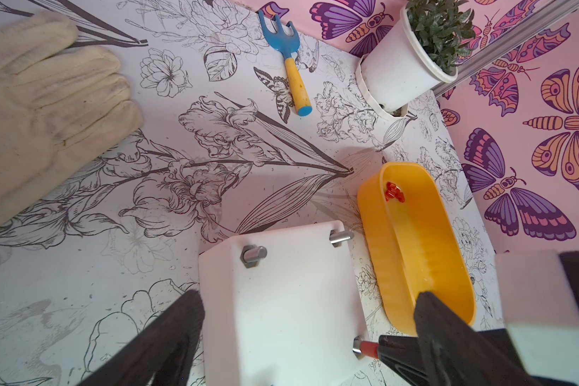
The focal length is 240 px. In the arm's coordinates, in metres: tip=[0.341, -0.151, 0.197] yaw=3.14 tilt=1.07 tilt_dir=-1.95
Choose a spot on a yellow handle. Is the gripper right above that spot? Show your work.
Yellow handle: pixel (288, 62)
Where the gripper would land: (243, 305)
Offset right in the image ≈ 0.064 m
Offset up in the image ≈ 0.346 m
Image right, in the arm's axes = (cos(yaw), sin(yaw)) = (cos(3.14), sin(3.14)) = (-1.000, 0.002)
Image up, in the arm's axes = (-sin(yaw), cos(yaw)) = (-0.002, -1.000)
Move = offset right · image right + offset up · image up = 0.064 · (-1.000, 0.002) + 0.346 · (-0.002, -1.000) = (-0.065, -0.346) m
Target = tip + move = (0.341, -0.151) + (-0.065, -0.346) = (0.276, -0.497) m
Length of the move = √((-0.065)² + (-0.346)²) = 0.352 m
Lined up (within 0.02 m)? 0.352 ≥ 0.02, so no
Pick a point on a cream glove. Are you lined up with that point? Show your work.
Cream glove: pixel (38, 102)
Where the gripper would land: (243, 305)
Offset right in the image ≈ -0.172 m
Offset up in the image ≈ 0.150 m
Image right, in the arm's axes = (cos(yaw), sin(yaw)) = (cos(3.14), sin(3.14)) = (-1.000, 0.002)
Image up, in the arm's axes = (-sin(yaw), cos(yaw)) = (-0.002, -1.000)
Move = offset right · image right + offset up · image up = -0.172 · (-1.000, 0.002) + 0.150 · (-0.002, -1.000) = (0.172, -0.150) m
Target = tip + move = (0.341, -0.151) + (0.172, -0.150) = (0.513, -0.301) m
Length of the move = √(0.172² + (-0.150)²) = 0.228 m
Lined up (within 0.02 m)? 0.228 ≥ 0.02, so no
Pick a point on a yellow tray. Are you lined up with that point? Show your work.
Yellow tray: pixel (379, 256)
Where the gripper would land: (243, 305)
Offset right in the image ≈ 0.228 m
Offset up in the image ≈ 0.059 m
Image right, in the arm's axes = (cos(yaw), sin(yaw)) = (cos(3.14), sin(3.14)) = (-1.000, 0.002)
Image up, in the arm's axes = (-sin(yaw), cos(yaw)) = (-0.002, -1.000)
Move = offset right · image right + offset up · image up = 0.228 · (-1.000, 0.002) + 0.059 · (-0.002, -1.000) = (-0.228, -0.059) m
Target = tip + move = (0.341, -0.151) + (-0.228, -0.059) = (0.113, -0.210) m
Length of the move = √((-0.228)² + (-0.059)²) = 0.236 m
Lined up (within 0.02 m)? 0.236 ≥ 0.02, so no
